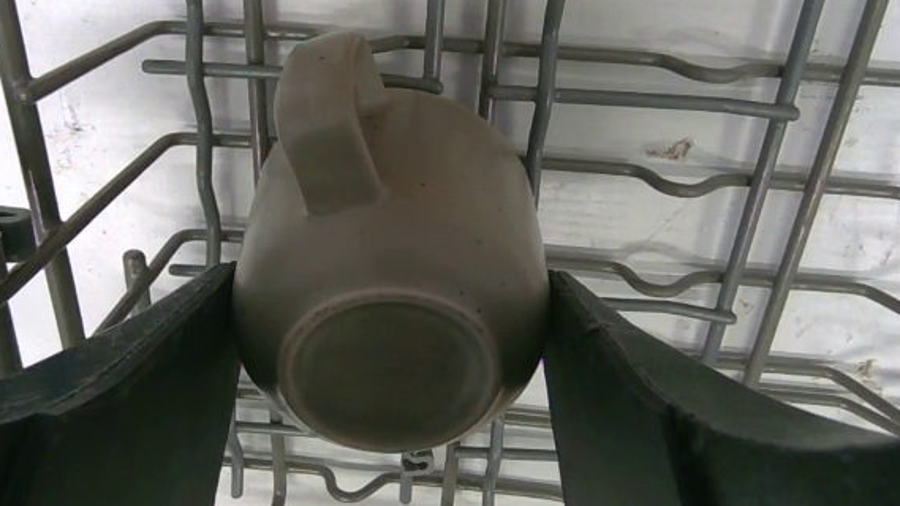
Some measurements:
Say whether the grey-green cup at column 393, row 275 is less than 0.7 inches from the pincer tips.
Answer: nope
